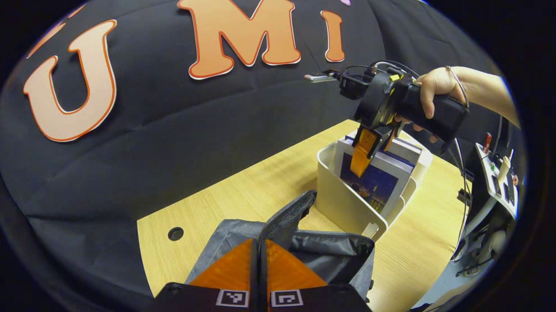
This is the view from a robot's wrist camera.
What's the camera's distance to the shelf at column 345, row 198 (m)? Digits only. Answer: 0.372
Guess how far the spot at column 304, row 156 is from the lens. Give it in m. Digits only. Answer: 0.750
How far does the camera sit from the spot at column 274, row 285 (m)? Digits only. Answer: 0.069
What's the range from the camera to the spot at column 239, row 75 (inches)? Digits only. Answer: 17.9
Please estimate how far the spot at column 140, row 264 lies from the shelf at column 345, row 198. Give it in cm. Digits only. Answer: 72.9
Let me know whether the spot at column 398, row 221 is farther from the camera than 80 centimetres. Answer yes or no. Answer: No
